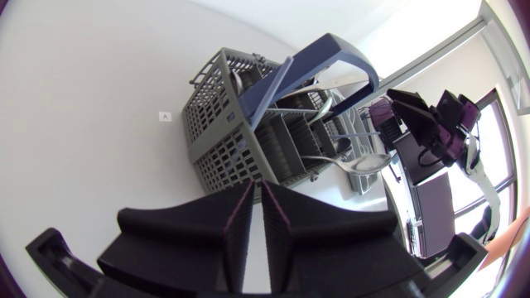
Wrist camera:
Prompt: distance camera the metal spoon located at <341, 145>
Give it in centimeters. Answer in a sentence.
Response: That's 27.8 cm.

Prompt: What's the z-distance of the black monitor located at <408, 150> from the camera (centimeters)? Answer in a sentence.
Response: It's about 105.4 cm away.

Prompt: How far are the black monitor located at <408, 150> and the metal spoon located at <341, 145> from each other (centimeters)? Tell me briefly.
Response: Estimated: 125.7 cm.

